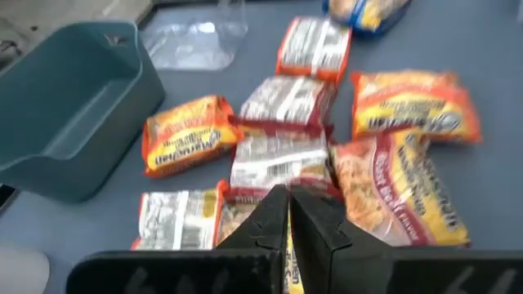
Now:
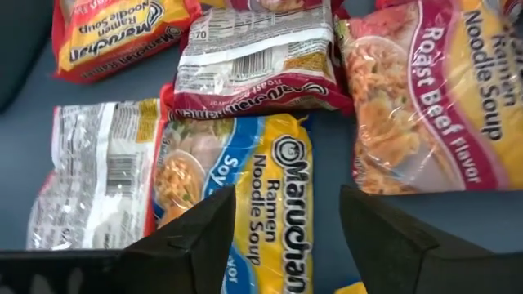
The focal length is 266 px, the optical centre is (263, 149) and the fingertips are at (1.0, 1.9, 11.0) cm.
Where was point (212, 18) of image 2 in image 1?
[253, 141]
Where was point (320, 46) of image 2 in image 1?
[321, 161]
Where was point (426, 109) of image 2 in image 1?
[383, 197]
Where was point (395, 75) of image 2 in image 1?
[365, 178]
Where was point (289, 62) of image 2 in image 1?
[303, 169]
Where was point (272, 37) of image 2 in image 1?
[291, 154]
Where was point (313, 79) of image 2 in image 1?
[318, 180]
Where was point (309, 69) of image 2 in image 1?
[315, 174]
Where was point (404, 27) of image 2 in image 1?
[366, 152]
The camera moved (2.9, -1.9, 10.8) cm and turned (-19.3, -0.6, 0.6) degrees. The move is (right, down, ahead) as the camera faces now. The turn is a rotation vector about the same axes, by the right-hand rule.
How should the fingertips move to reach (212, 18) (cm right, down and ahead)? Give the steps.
In image 1: (253, 141)
Lens distortion: small
Without the rotation = (253, 141) rotated by (19.3, 0.6, -0.6) degrees = (255, 47)
Parallax in x = 255 - 212 = 43 px
Pixels from centre = 255 - 263 = -8 px
Depth = (focal length * move right - pixels from centre * move ahead) / parallax = (266 * 2.9 - (-8) * 10.8) / 43 = (771.4 - (-86.4)) / 43 = 857.8 / 43 = 19.9 cm
Right of the camera = (x - centre x) * depth / focal length = (212 - 263) * 19.9 / 266 = -3.8 cm
Down from the camera = (y - centre y) * depth / focal length = (18 - 149) * 19.9 / 266 = -9.8 cm
From the fingertips = (right, down, depth) - fingertips = (-3.8, -9.8, 19.9) - (1.0, 1.9, 11.0) = (-4.8, -11.7, 8.9) cm
Is that point where the fingertips would close? no
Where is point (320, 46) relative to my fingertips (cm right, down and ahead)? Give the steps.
In image 1: (321, 161)
Lens distortion: small, but there's too little parallax to triangulate reliably
Depth by eye ~ 16.4 cm
Right of the camera = (x - centre x) * depth / focal length = (320 - 263) * 16.4 / 266 = 3.5 cm
Down from the camera = (y - centre y) * depth / focal length = (46 - 149) * 16.4 / 266 = -6.4 cm
From the fingertips = (right, down, depth) - fingertips = (3.5, -6.4, 16.4) - (1.0, 1.9, 11.0) = (2.5, -8.3, 5.4) cm
Is that point where the fingertips would close? no
